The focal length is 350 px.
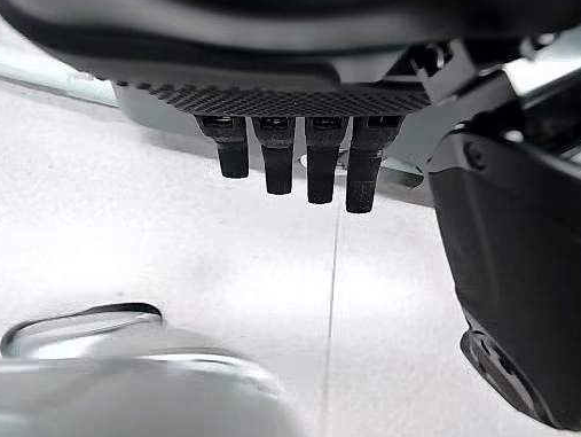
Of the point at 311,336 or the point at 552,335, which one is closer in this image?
the point at 552,335

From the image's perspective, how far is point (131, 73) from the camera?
0.210 feet

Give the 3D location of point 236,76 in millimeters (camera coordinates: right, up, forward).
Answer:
(-10, 27, 67)

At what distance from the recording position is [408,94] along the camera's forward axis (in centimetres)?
7.9

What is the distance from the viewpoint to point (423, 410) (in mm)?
634

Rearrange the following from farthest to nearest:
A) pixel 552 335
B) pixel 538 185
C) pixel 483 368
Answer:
pixel 483 368, pixel 552 335, pixel 538 185

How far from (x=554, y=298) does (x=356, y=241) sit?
57.8cm

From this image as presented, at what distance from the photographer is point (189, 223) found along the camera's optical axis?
0.566 metres

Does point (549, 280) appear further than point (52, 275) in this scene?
No

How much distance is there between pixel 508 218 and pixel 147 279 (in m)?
0.542

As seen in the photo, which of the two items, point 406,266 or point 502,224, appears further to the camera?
point 406,266

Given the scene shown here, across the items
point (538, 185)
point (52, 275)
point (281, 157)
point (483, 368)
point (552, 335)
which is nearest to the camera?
point (538, 185)

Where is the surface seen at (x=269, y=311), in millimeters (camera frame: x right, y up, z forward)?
(-34, -153, 576)

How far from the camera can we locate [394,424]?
2.010 feet

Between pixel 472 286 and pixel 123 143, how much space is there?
0.586 metres

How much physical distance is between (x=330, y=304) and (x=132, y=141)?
0.428 meters

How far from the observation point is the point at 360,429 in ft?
1.935

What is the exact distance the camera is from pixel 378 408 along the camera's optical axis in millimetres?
608

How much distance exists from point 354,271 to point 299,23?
607 mm

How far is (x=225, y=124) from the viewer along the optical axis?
0.445 ft

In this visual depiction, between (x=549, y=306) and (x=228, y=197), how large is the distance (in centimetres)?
54.4

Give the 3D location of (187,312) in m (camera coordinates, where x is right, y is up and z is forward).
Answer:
(-0.158, -0.143, 0.533)

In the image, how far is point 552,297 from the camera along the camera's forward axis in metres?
0.071
